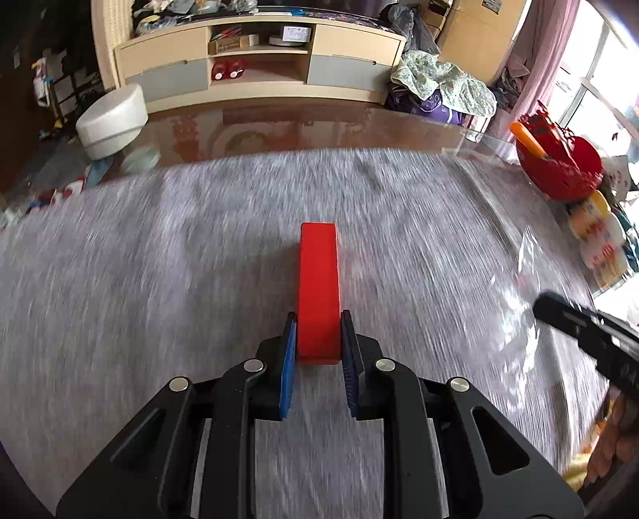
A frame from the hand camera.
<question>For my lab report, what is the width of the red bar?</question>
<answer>About 2.0 cm.</answer>
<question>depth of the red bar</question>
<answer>About 11.7 cm.</answer>
